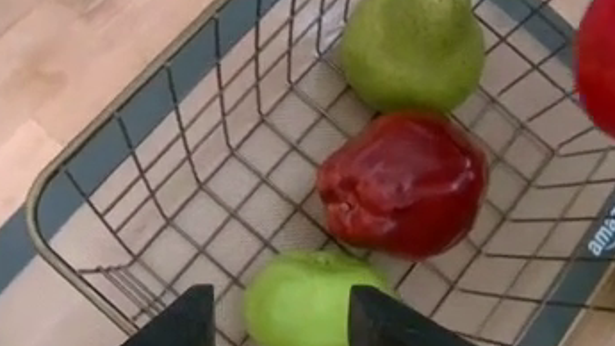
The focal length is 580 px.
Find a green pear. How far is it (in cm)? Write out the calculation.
Position in the image: (414, 40)
Opposite edges: (341, 66), (478, 26)
Apparent size = sqrt((478 - 341)^2 + (66 - 26)^2) = 143 px
Real size: about 7.4 cm
Distance from the camera = focal length * real size / apparent size = 580 * 7.4 / 143 = 30.0 cm
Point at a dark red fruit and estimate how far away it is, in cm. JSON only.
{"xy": [401, 182], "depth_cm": 27.5}
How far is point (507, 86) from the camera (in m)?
0.369
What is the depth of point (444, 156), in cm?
27.9
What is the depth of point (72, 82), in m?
0.340
